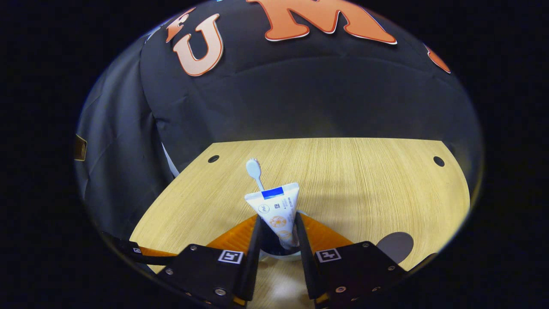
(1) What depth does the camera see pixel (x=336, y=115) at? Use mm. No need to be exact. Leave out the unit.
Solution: 386
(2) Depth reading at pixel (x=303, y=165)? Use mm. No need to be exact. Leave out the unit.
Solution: 377
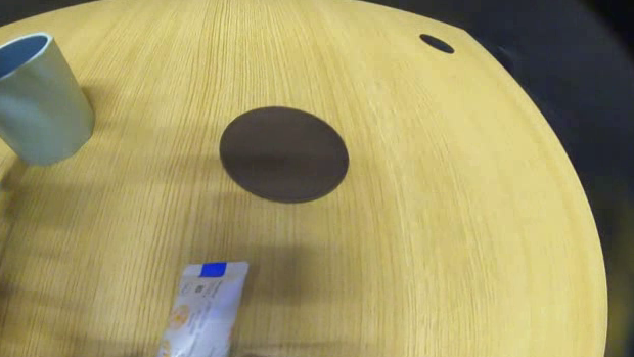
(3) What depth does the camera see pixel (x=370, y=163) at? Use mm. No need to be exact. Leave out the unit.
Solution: 262
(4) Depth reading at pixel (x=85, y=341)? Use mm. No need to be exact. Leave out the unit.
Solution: 138
